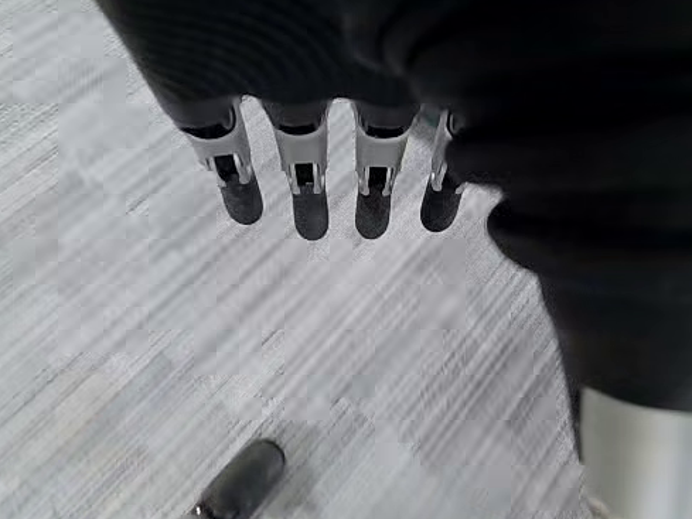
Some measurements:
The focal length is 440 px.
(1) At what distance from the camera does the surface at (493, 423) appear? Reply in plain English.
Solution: Roughly 0.558 meters.
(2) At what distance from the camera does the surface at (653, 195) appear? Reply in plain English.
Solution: Roughly 0.056 meters.
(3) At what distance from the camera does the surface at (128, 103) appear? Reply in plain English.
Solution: Roughly 0.724 meters.
